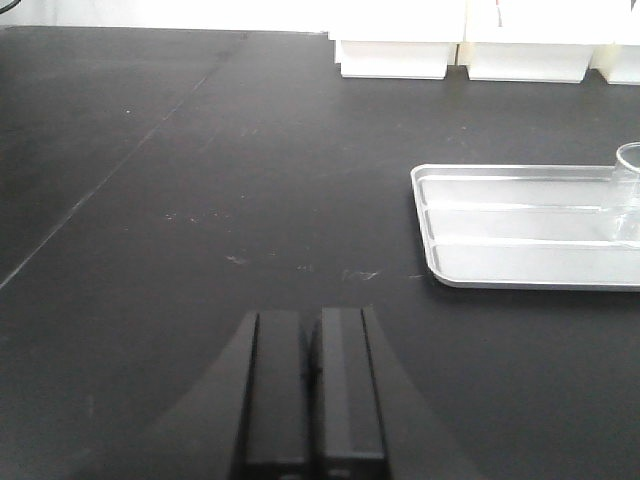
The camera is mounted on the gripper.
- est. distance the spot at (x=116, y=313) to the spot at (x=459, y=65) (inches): 20.3
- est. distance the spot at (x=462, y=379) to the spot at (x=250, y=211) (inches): 7.9
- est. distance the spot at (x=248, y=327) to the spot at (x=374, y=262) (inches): 9.3
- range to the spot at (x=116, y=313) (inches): 11.9
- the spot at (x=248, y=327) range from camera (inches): 4.1
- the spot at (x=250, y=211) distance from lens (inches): 15.2
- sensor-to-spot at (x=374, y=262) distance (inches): 13.1
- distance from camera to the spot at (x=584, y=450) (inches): 8.9
